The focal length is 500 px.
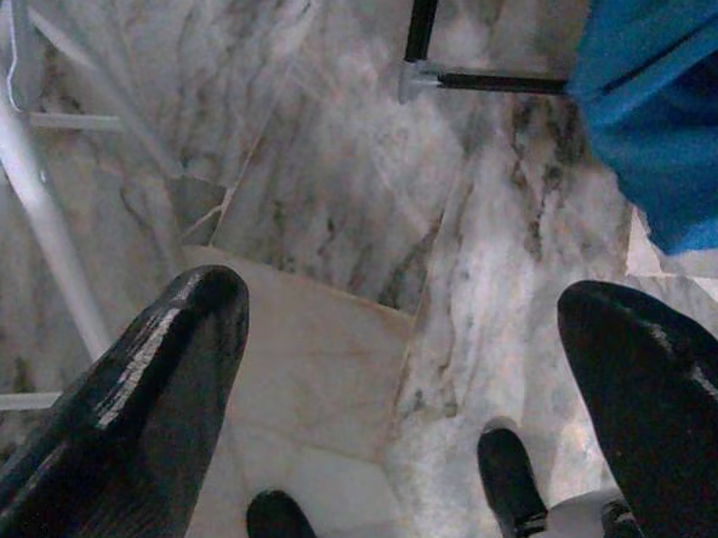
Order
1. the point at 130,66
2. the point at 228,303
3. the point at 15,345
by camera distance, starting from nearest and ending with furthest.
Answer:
the point at 228,303 < the point at 15,345 < the point at 130,66

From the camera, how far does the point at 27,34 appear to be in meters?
0.289

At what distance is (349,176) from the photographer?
0.735 metres

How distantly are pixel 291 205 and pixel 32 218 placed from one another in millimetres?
422

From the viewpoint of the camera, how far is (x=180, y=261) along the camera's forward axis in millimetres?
672

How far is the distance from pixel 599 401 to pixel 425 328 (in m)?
0.601

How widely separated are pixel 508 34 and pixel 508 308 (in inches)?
19.55

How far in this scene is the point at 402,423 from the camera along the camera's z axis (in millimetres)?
646

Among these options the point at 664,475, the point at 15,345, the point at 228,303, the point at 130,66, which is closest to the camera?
the point at 664,475

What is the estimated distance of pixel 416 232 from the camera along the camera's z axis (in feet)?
2.362

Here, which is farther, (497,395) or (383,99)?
(383,99)

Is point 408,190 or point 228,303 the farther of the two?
point 408,190

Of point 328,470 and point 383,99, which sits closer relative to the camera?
point 328,470

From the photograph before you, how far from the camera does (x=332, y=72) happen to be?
785 millimetres

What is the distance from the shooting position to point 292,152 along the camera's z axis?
0.736m

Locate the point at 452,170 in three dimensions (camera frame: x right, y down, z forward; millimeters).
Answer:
(146, -153, 756)

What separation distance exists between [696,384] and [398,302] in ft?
2.050

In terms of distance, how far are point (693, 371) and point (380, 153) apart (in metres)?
0.711

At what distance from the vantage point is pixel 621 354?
0.080 meters

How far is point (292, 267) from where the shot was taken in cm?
68.6

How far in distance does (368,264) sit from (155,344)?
2.072 ft

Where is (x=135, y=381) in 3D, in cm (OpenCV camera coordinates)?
(-2.8, 1.4, 6.2)

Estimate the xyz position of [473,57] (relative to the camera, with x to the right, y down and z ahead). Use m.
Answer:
(0.195, -0.360, 0.829)
